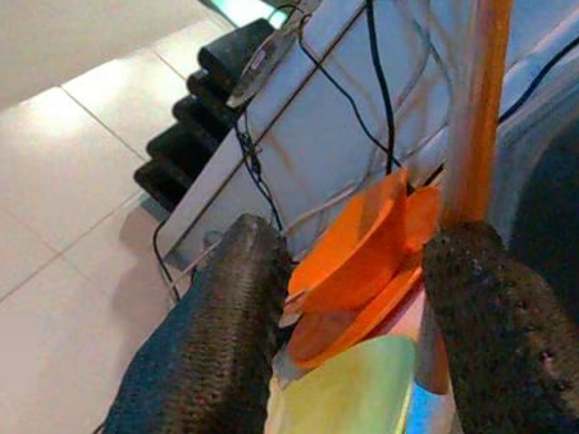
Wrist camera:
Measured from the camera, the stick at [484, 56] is 10.0 cm away.
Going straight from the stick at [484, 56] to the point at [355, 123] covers 52.1 cm.
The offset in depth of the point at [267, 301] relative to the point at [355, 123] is -53.2 cm.
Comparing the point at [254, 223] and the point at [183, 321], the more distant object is the point at [254, 223].
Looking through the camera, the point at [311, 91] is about 62.8 cm away.
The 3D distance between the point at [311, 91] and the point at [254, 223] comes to 55.0 cm.
